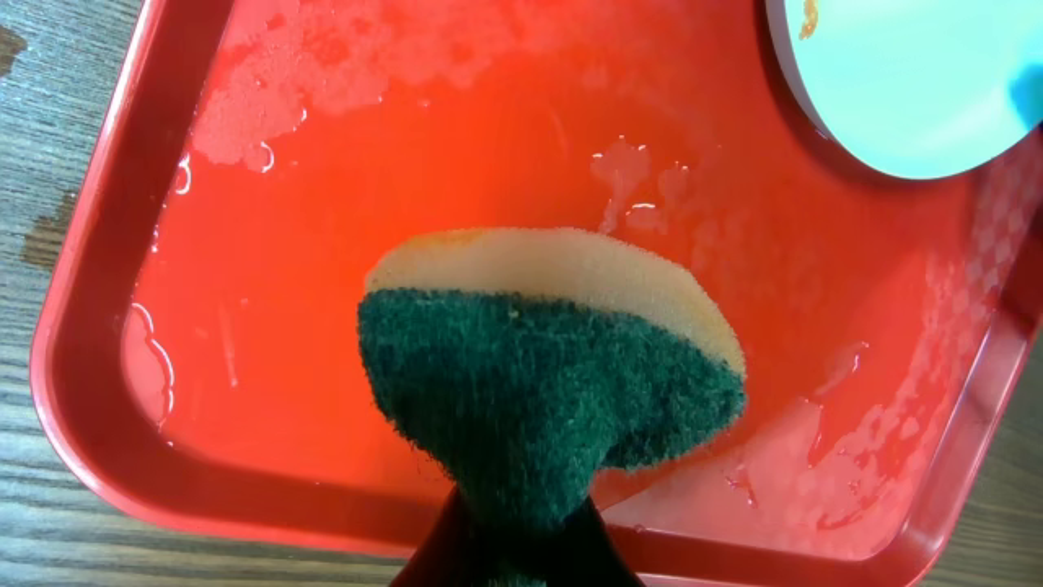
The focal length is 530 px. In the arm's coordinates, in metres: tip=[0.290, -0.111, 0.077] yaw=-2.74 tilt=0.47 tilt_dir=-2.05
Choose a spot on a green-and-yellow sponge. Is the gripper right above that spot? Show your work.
Green-and-yellow sponge: pixel (546, 367)
Where the gripper would land: (421, 354)
Gap right in the picture ~ -0.004 m
Gap up in the picture ~ 0.028 m (as if seen from straight overhead; perspective puts the point's pixel below the landing spot)
Picture right, in the arm's axes = (cos(yaw), sin(yaw)) = (cos(-2.74), sin(-2.74)) = (-0.920, -0.391)
Picture up, in the arm's axes = (-sin(yaw), cos(yaw)) = (0.391, -0.920)
Move = gap right * picture right + gap up * picture up = -0.004 * (-0.920, -0.391) + 0.028 * (0.391, -0.920) = (0.015, -0.024) m
Goal = tip + move = (0.290, -0.111) + (0.015, -0.024) = (0.305, -0.135) m
Length of the move = sqrt(0.015**2 + (-0.024)**2) = 0.028 m
Lined up (within 0.02 m)? 0.028 >= 0.02, so no
